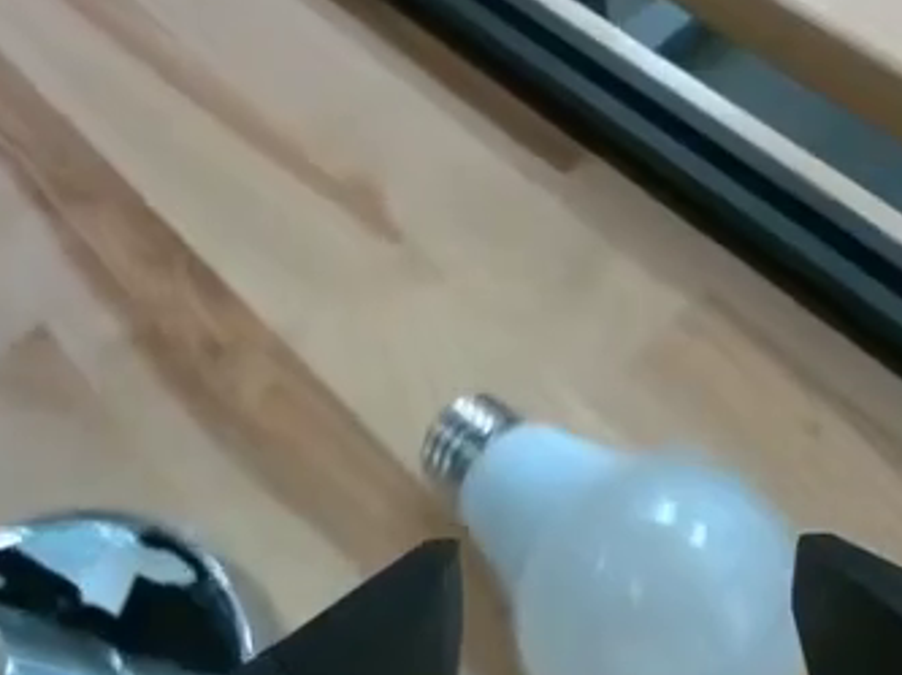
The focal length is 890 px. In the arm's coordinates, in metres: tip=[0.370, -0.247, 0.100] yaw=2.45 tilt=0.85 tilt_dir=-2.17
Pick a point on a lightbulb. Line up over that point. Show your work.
Lightbulb: pixel (635, 546)
Going straight down, the gripper lands at: (664, 673)
Offset right in the image ≈ -0.004 m
Offset up in the image ≈ 0.024 m
Image right, in the arm's axes = (cos(yaw), sin(yaw)) = (cos(2.45), sin(2.45)) = (-0.770, 0.638)
Image up, in the arm's axes = (-sin(yaw), cos(yaw)) = (-0.638, -0.770)
Move = offset right × image right + offset up × image up = -0.004 × (-0.770, 0.638) + 0.024 × (-0.638, -0.770) = (-0.012, -0.021) m
New position = tip + move = (0.370, -0.247) + (-0.012, -0.021) = (0.358, -0.268) m
Length of the move = √((-0.012)² + (-0.021)²) = 0.024 m
Lined up to begin with (within 0.02 m)? 0.024 ≥ 0.02, so no
